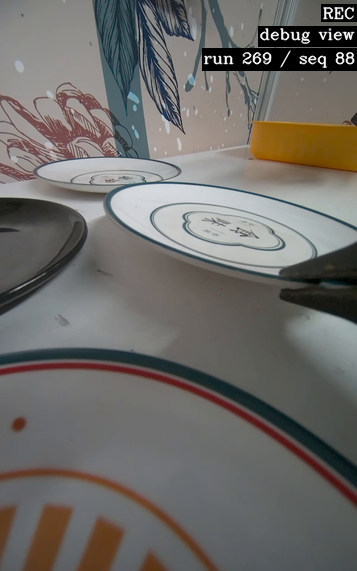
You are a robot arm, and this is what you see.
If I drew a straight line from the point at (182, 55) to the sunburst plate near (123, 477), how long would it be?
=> 67 cm
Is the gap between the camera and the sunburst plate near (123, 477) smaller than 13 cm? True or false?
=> True
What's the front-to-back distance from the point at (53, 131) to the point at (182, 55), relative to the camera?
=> 13 cm
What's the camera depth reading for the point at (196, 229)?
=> 15 cm
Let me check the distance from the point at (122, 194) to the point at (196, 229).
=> 6 cm
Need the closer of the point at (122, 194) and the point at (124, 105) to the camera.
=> The point at (122, 194)
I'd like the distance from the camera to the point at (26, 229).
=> 16 cm
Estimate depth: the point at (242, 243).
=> 14 cm
